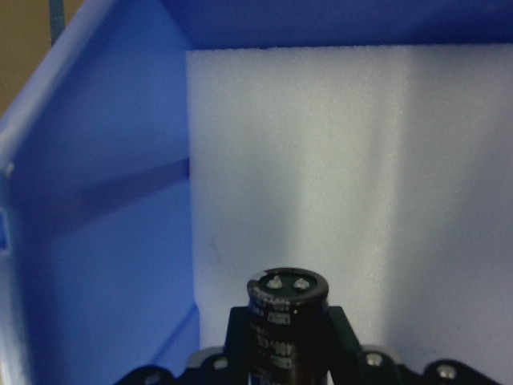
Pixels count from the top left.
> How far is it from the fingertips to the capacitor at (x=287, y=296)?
Roughly 3.0 cm
